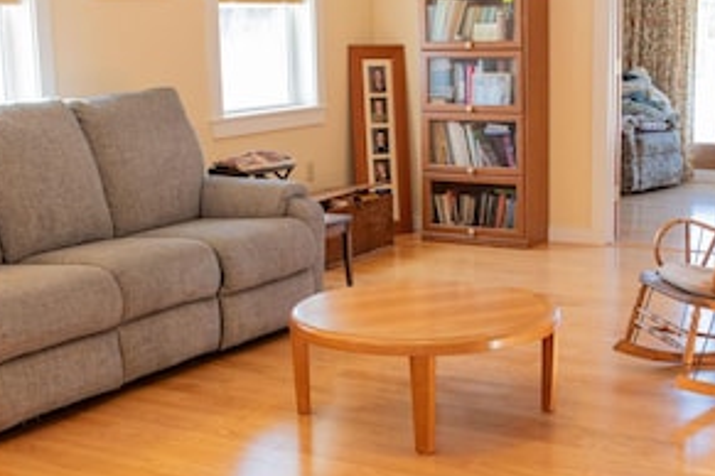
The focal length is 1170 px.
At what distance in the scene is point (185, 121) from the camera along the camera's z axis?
5477 millimetres

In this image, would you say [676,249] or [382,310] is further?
[676,249]

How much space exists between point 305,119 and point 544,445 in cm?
367

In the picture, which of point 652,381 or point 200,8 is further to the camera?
point 200,8

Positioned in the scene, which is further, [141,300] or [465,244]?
[465,244]

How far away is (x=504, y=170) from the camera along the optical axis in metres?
7.08

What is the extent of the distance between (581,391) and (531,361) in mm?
404

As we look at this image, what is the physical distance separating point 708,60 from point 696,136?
2.14 ft

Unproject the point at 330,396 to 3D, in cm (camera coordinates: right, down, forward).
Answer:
(-10, 59, 439)

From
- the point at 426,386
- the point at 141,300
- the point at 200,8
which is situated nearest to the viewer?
the point at 426,386

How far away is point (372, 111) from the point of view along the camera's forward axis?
7443 millimetres

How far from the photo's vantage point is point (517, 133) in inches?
276

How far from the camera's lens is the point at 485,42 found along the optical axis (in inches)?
275

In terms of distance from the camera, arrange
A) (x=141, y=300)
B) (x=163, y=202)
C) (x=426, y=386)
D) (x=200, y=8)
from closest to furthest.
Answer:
(x=426, y=386) → (x=141, y=300) → (x=163, y=202) → (x=200, y=8)

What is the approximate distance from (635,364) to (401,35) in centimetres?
356

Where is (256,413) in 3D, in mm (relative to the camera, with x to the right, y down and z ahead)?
(-362, 632, 4212)

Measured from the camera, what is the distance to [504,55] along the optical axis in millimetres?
6920

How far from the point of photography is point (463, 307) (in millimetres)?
4117

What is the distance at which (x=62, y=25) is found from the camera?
539 centimetres

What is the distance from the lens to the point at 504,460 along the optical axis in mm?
3710

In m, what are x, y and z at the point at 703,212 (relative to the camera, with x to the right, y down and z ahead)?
(2.43, -0.18, 8.18)

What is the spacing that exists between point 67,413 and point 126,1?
233cm

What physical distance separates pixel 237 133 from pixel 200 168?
1088mm
